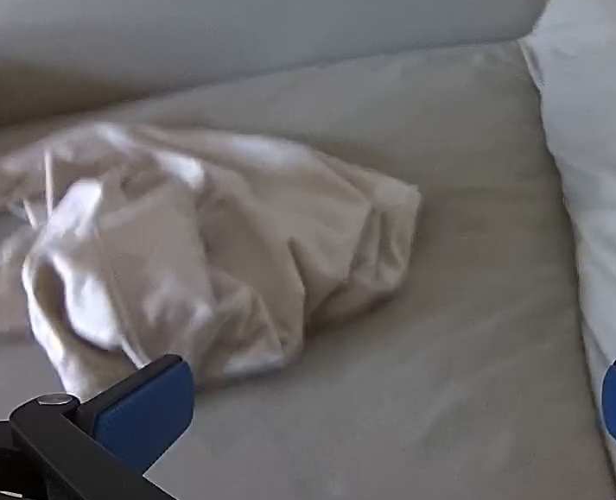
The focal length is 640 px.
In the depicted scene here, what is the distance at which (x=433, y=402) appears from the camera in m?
0.332

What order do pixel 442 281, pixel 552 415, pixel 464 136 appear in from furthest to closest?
1. pixel 464 136
2. pixel 442 281
3. pixel 552 415

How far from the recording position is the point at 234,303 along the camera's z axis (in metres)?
0.354

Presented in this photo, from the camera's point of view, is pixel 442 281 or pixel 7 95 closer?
pixel 442 281

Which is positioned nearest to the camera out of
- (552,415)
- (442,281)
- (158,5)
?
(552,415)

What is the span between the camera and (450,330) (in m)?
0.363

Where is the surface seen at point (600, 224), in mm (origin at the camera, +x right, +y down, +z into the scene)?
(184, -16, 380)

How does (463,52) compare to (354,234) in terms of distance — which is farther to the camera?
(463,52)

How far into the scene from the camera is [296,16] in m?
0.575

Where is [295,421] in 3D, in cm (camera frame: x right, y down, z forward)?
(-0.8, 9.2, 34.0)

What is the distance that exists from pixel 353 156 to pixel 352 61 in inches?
5.56

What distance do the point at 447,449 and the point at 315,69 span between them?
0.387 m

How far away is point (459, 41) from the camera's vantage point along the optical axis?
0.560 m

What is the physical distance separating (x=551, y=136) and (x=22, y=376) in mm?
417

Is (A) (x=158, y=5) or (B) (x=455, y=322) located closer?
(B) (x=455, y=322)

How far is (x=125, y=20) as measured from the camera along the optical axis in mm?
600

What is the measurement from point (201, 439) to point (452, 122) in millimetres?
305

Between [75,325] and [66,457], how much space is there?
29.9 cm

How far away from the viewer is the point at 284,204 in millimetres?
438

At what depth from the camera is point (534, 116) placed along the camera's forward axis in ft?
1.578

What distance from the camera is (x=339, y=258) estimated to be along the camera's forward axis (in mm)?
400

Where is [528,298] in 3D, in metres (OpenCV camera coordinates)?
(0.130, 0.029, 0.369)

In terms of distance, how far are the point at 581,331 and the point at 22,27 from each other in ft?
2.001
